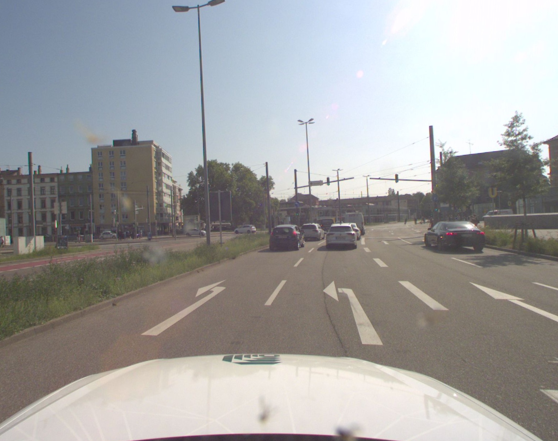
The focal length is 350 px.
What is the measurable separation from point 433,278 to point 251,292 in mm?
4974

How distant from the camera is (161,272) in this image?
9.32 metres

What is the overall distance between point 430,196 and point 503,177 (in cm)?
1920

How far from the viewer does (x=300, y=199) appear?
38.3 meters

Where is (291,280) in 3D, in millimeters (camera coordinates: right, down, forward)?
(277, 1584, 9443)

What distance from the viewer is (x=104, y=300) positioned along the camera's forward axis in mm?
6510

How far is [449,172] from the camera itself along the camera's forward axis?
94.7 feet

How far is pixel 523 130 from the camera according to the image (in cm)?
1743

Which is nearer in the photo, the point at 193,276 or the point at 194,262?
the point at 193,276

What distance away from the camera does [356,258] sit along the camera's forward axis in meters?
15.2

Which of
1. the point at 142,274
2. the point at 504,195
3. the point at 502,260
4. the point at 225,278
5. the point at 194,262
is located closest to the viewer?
the point at 142,274

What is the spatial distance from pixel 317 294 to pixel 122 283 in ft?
14.4

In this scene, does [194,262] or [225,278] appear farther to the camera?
[194,262]

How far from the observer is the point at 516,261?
13354mm

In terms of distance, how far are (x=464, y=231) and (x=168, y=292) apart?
14.5 metres

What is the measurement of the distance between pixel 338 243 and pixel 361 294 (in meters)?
12.2

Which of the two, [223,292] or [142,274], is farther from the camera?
[142,274]

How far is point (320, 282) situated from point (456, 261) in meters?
6.81

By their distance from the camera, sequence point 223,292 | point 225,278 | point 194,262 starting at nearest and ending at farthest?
1. point 223,292
2. point 225,278
3. point 194,262

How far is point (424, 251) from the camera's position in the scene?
17734 mm

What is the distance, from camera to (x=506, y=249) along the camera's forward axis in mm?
17353

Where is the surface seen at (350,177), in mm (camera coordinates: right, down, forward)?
(7311, -4445, 37702)

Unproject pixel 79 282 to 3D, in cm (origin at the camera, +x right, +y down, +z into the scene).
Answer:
(-475, 144, 789)
